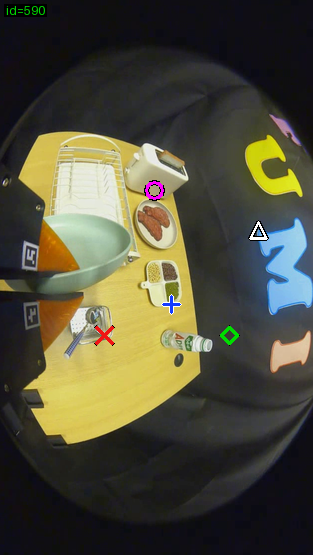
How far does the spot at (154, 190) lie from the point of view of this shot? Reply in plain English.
About 22.7in.
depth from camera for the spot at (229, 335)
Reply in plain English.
25.8in, roughly.
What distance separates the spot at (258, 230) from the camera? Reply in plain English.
Looks like 19.6in.
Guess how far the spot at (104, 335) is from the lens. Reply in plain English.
Around 13.9in.
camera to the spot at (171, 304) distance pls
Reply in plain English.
Maybe 23.5in.
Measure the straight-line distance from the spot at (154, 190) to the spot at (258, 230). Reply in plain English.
~19.5in
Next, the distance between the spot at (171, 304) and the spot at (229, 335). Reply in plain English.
I get 14.7in.
